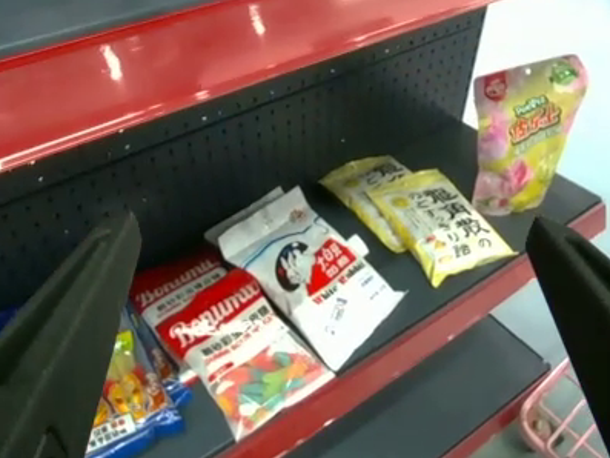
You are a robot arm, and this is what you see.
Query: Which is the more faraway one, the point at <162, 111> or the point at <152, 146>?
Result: point at <152, 146>
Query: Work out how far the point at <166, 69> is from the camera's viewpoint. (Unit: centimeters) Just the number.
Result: 23.5
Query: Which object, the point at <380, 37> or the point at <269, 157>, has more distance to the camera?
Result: point at <269, 157>
